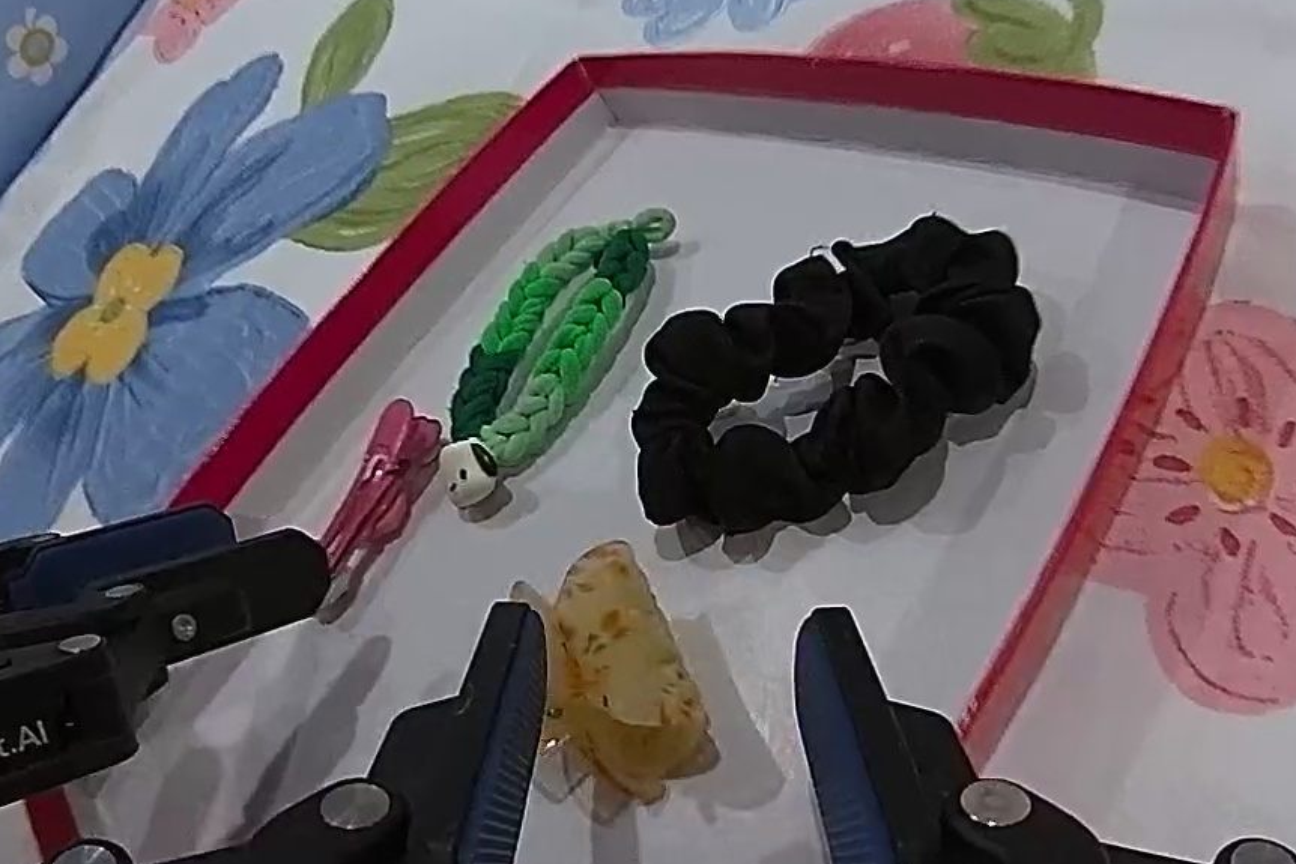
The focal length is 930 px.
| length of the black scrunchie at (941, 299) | 8 cm |
